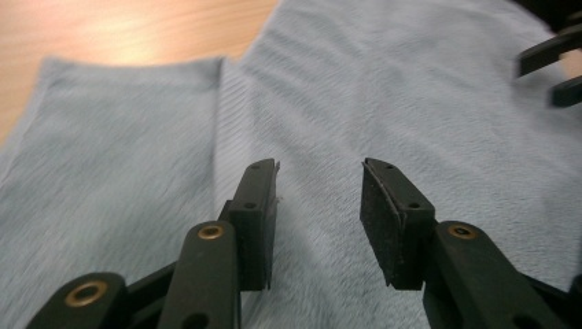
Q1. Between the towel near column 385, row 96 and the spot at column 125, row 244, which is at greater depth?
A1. the towel near column 385, row 96

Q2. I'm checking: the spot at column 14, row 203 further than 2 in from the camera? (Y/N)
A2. Y

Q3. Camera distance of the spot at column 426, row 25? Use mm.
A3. approx. 342 mm

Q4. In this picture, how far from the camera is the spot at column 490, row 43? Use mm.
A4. approx. 361 mm

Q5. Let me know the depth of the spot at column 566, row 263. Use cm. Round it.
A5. approx. 19 cm

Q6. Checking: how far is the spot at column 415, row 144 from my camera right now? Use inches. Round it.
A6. approx. 8 in

